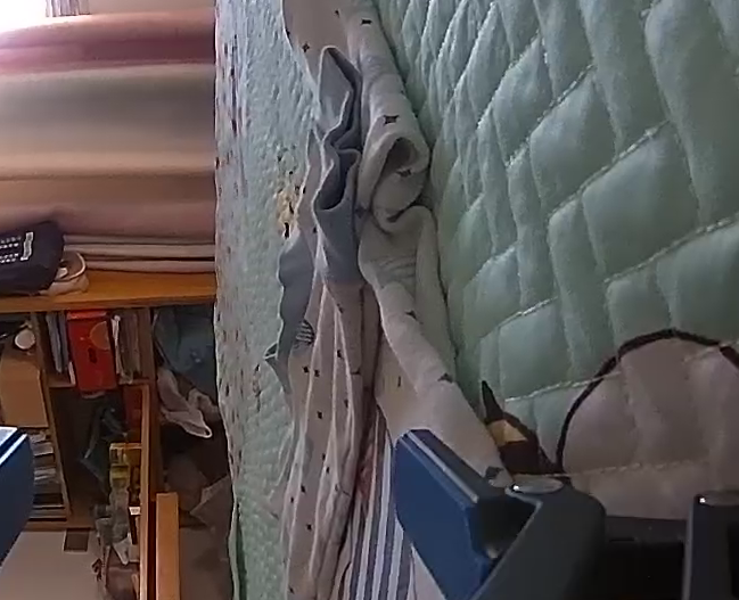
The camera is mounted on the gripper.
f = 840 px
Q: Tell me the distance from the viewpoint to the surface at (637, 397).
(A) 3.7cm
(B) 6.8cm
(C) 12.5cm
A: C
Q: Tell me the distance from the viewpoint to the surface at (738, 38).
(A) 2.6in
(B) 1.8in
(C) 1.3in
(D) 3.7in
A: D
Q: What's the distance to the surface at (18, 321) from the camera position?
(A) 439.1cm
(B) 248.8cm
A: B
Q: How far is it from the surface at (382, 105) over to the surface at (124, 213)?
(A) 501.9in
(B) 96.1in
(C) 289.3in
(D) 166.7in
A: B
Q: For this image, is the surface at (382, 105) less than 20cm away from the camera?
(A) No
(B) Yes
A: A
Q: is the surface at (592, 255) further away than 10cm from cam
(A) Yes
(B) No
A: A
